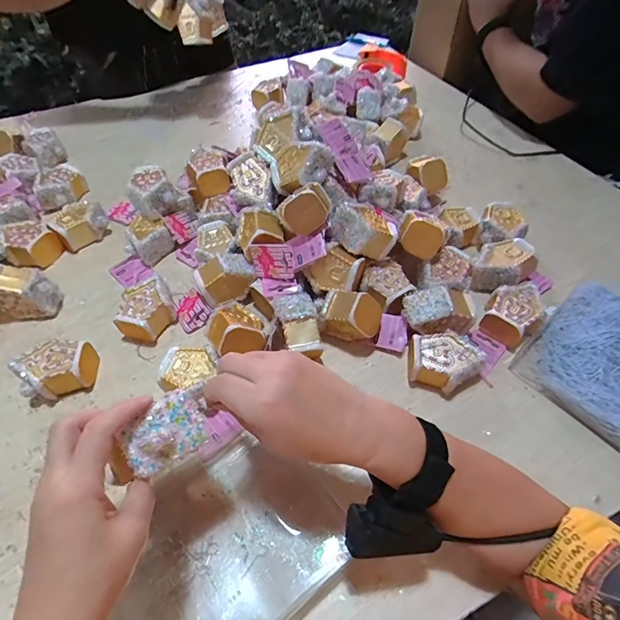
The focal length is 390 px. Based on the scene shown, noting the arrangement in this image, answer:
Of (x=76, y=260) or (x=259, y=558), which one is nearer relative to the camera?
(x=259, y=558)

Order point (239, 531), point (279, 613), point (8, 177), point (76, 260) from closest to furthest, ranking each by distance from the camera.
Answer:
1. point (279, 613)
2. point (239, 531)
3. point (76, 260)
4. point (8, 177)

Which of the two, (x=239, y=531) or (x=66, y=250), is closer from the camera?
(x=239, y=531)

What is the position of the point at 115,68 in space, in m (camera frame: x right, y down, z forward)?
(-0.441, -0.548, 0.875)

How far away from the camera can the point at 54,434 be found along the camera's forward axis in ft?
0.850

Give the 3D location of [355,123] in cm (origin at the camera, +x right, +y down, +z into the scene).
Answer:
(7.4, -30.4, 62.8)

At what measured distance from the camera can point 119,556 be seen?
0.783 feet

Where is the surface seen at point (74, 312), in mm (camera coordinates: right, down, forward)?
(-337, 4, 552)

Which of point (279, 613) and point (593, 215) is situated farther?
point (593, 215)

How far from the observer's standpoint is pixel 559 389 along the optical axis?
452 mm

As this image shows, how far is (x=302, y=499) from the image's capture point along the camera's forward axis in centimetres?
40.8

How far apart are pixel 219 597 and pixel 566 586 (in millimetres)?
284

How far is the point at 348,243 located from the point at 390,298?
90 millimetres

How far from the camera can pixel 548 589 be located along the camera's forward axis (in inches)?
11.09

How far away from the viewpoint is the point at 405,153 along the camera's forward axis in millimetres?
782

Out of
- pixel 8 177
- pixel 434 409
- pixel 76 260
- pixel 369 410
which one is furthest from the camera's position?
pixel 8 177

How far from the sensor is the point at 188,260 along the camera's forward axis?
0.608m

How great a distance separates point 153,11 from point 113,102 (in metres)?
0.285

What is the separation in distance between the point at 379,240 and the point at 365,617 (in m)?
0.403

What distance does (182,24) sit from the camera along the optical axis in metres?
0.729

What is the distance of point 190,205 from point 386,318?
0.381m

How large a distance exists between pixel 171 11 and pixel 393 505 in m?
0.899

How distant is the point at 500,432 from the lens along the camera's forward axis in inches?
17.34
